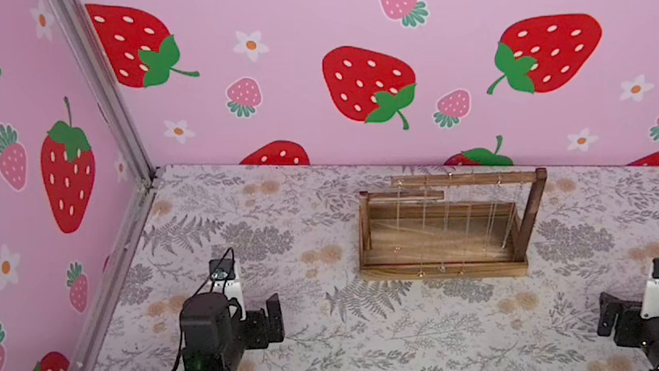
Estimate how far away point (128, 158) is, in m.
1.21
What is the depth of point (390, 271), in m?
1.04
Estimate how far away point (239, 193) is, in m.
1.20
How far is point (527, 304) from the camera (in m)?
1.03
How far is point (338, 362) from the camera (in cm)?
96.5
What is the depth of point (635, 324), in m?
0.88
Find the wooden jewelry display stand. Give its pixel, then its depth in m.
(428, 226), 1.154 m
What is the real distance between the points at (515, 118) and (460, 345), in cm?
47.6
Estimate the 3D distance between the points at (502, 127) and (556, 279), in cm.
33.2
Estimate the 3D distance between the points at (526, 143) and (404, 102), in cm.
27.9
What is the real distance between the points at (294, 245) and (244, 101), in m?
0.30
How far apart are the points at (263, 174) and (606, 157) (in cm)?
73.3
